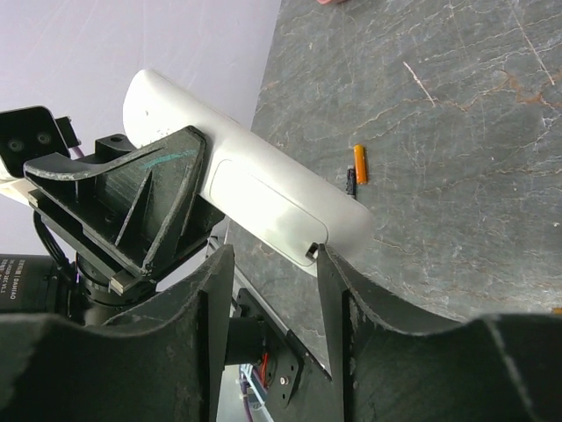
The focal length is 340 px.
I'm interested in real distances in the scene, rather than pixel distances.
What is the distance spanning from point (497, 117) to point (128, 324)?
281mm

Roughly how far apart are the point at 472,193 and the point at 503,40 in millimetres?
118

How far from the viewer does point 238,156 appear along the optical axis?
0.508 feet

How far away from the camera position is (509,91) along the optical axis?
0.25m

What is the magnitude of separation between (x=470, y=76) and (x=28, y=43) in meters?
0.61

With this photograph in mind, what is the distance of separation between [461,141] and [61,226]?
11.50 inches

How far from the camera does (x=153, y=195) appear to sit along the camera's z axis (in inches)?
6.99

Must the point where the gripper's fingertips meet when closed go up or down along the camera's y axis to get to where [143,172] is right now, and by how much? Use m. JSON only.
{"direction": "up", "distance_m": 0.038}

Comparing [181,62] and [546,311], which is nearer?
[546,311]

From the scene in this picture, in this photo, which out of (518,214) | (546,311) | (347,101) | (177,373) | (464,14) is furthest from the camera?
(347,101)

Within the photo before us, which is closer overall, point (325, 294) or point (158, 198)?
point (325, 294)

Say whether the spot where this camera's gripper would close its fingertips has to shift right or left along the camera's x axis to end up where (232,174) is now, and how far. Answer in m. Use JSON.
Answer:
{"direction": "left", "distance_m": 0.019}

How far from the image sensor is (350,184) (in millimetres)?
375

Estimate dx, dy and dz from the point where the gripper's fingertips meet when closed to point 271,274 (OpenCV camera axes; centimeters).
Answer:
(-0.9, 7.5, 35.8)

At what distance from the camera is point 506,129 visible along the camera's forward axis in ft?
0.81

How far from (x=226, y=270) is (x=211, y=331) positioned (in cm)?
2.9

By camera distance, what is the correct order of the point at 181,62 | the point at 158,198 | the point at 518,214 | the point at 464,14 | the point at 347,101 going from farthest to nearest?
the point at 181,62 > the point at 347,101 > the point at 464,14 > the point at 518,214 > the point at 158,198

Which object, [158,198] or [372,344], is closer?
[372,344]

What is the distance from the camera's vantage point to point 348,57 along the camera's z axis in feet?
1.38

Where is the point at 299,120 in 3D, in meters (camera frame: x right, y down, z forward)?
(0.029, -0.131, 0.496)

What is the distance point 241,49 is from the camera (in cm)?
66.2

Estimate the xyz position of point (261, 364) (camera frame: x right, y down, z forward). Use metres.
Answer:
(-0.025, 0.211, 0.474)

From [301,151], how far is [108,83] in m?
0.36

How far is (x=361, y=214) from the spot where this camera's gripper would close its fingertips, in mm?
42

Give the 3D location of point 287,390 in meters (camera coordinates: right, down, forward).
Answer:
(0.010, 0.218, 0.415)

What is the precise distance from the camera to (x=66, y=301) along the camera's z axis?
0.25 m

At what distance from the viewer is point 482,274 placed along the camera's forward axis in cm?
24.6
